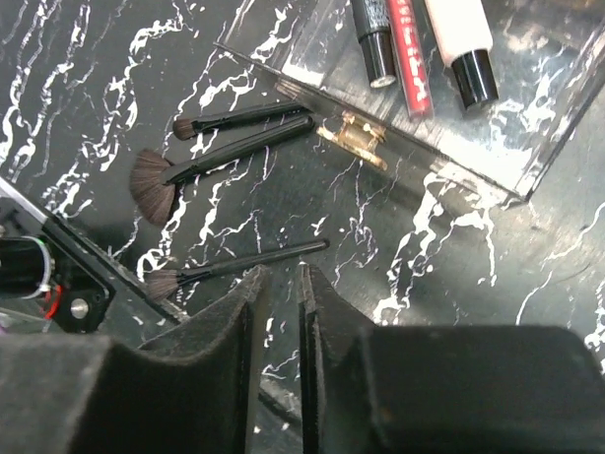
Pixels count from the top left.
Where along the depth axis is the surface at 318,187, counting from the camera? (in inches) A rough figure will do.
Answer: 12
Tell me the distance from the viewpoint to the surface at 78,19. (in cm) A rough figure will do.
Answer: 42
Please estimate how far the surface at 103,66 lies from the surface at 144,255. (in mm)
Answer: 204
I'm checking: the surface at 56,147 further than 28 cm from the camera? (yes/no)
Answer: Yes
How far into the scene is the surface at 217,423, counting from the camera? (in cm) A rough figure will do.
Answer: 6
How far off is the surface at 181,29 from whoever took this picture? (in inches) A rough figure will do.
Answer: 15
